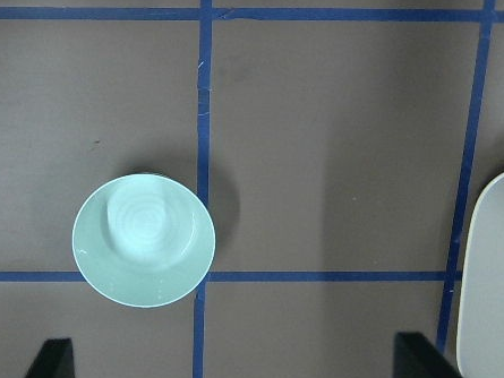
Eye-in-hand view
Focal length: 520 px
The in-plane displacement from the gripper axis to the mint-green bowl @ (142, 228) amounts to 5.8 centimetres to the left and 3.6 centimetres down.
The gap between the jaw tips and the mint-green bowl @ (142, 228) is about 32.4 centimetres.
